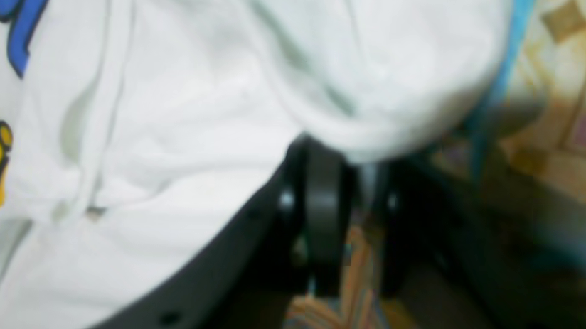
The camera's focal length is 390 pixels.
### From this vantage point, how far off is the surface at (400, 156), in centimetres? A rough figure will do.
The camera is 10cm from the surface at (400, 156).

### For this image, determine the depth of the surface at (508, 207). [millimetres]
92mm or so.

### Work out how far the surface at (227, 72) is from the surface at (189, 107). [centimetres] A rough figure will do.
About 2cm apart.

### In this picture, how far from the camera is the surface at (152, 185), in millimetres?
Depth: 163mm.

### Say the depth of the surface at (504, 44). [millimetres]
I'd estimate 85mm.

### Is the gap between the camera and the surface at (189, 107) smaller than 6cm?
no

